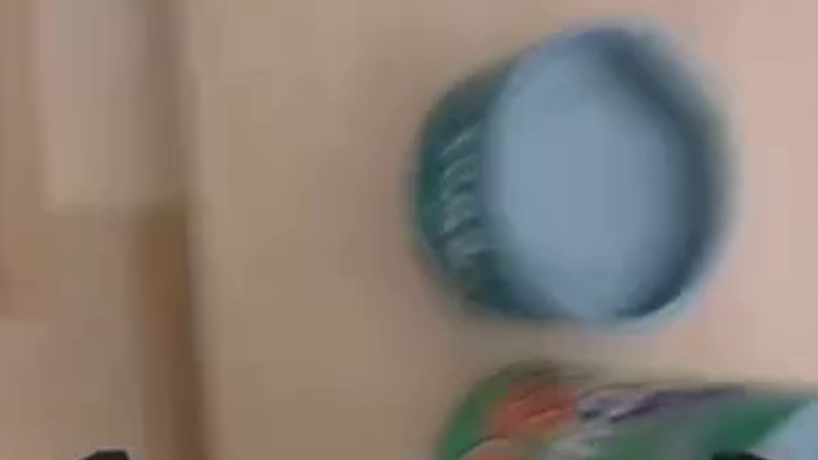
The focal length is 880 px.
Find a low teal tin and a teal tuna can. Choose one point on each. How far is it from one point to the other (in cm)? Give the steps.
Low teal tin: at (456, 211), depth ~ 19.2 cm
Teal tuna can: at (523, 243), depth ~ 18.5 cm
Offset across the image ~ 1.6 cm
Depth offset = 19.2 - 18.5 = 0.7 cm
Total distance = sqrt(offset across the image**2 + depth offset**2) = sqrt(1.6**2 + 0.7**2) = 1.7 cm
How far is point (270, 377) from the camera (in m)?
0.193
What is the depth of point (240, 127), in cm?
18.7
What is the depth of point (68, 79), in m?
0.215
